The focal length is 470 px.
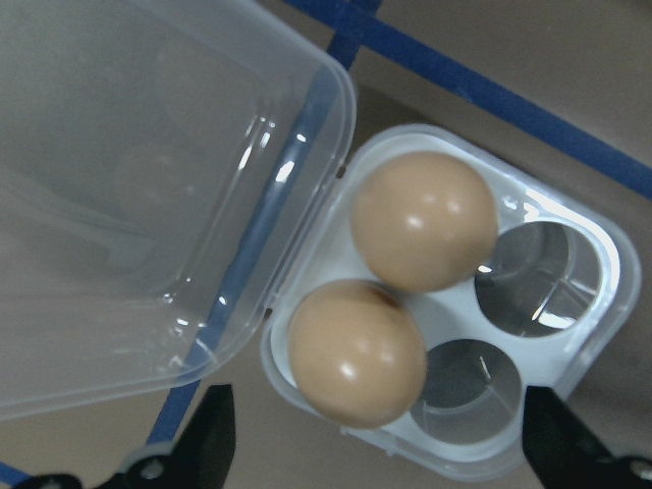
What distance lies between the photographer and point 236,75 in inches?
6.73

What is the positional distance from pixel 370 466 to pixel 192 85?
174 mm

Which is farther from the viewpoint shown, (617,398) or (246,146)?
(617,398)

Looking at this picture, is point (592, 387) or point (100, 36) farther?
point (592, 387)

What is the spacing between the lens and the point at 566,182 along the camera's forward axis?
0.177m

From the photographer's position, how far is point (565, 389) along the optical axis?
16.0 centimetres

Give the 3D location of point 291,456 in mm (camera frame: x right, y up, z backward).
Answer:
(-17, -93, -208)

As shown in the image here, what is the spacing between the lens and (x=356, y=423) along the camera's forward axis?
0.448 feet

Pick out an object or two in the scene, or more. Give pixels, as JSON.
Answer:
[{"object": "small clear egg box", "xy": [448, 306]}]

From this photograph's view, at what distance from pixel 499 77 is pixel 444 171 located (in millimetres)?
68

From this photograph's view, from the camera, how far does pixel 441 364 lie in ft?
0.594

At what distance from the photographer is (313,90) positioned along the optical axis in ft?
0.561

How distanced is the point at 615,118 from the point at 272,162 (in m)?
0.127

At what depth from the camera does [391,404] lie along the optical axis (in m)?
0.132

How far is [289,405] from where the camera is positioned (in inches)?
7.96

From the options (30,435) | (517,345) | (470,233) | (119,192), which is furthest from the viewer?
(30,435)

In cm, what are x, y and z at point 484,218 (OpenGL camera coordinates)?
(4.0, 0.7, -12.3)

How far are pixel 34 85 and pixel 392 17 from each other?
0.434 feet
